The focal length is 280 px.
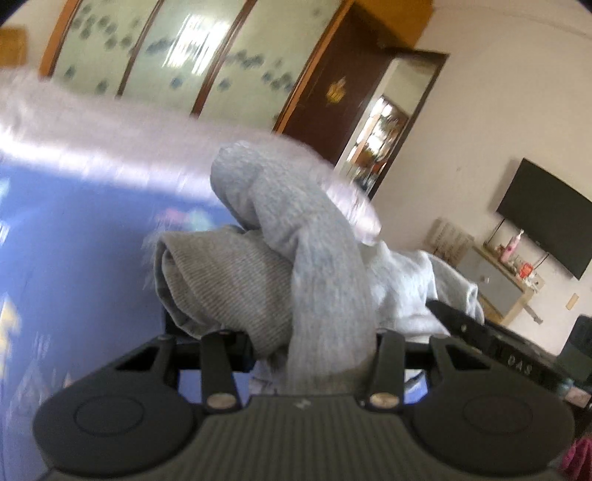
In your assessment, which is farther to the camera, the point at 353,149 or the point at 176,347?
the point at 353,149

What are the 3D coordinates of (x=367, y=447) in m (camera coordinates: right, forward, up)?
(0.013, 0.044, -0.038)

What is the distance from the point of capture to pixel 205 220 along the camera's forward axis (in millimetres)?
688

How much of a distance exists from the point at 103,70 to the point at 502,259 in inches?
108.00

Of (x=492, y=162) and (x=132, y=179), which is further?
(x=492, y=162)

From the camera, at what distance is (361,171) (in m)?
2.783

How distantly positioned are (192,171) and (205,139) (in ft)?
1.063

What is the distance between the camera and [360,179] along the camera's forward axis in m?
2.783

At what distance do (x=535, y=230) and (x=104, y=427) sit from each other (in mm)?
1685

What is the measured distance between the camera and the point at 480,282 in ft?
3.527

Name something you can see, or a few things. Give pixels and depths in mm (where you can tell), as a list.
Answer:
- wall TV (547, 225)
- low cabinet (499, 281): 1010 mm
- dark brown door (333, 92): 2152 mm

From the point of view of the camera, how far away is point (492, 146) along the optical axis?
1347 mm

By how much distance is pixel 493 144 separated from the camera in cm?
134.1

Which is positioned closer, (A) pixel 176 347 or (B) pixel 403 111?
(A) pixel 176 347

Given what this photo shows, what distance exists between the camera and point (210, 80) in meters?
1.566

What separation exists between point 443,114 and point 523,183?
81.5 centimetres

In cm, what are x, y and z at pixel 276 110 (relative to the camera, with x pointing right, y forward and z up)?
(-20.4, 189.2, 110.4)

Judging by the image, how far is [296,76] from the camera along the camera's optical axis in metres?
1.770
